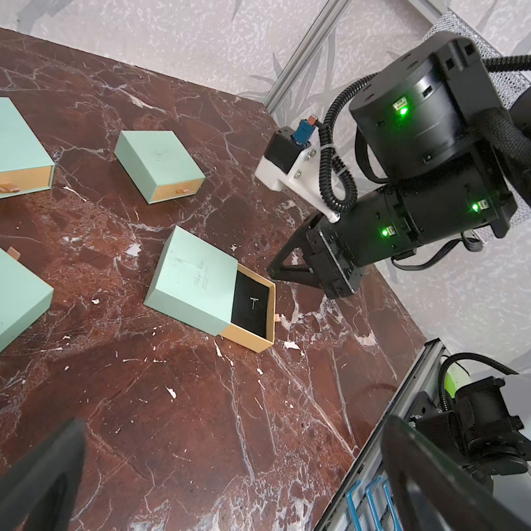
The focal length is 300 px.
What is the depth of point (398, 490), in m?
0.086
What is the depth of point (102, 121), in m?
0.439
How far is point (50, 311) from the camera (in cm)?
27.0
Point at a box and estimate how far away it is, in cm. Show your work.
Location: (203, 288)
Edges: (202, 330), (234, 259)
Span in pixels = √((234 − 202)² + (330 − 259)²) = 78 px
Actual span ≈ 9.6 cm
Distance = focal length × actual span / span in pixels = 300 × 9.6 / 78 = 36.9 cm
